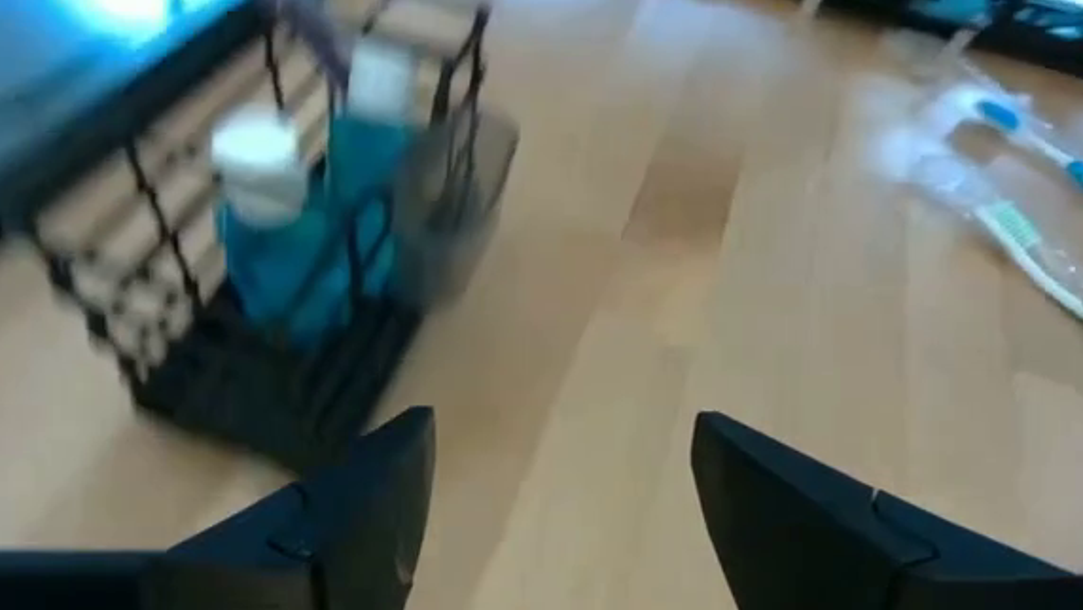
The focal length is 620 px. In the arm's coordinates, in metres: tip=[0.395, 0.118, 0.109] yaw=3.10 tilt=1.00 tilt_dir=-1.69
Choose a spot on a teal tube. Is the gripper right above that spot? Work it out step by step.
Teal tube: pixel (301, 228)
Going straight down, the gripper lands at: (492, 596)
Gap right in the picture: about -0.068 m
Gap up in the picture: about 0.084 m
Picture right, in the arm's axes = (cos(yaw), sin(yaw)) = (cos(3.10), sin(3.10)) = (-0.999, 0.042)
Picture up, in the arm's axes = (-sin(yaw), cos(yaw)) = (-0.042, -0.999)
Move = gap right * picture right + gap up * picture up = -0.068 * (-0.999, 0.042) + 0.084 * (-0.042, -0.999) = (0.064, -0.087) m
New position = tip + move = (0.395, 0.118) + (0.064, -0.087) = (0.459, 0.031) m
Length of the move = sqrt(0.064^2 + (-0.087)^2) = 0.108 m
Lined up (within 0.02 m)? 0.108 >= 0.02, so no
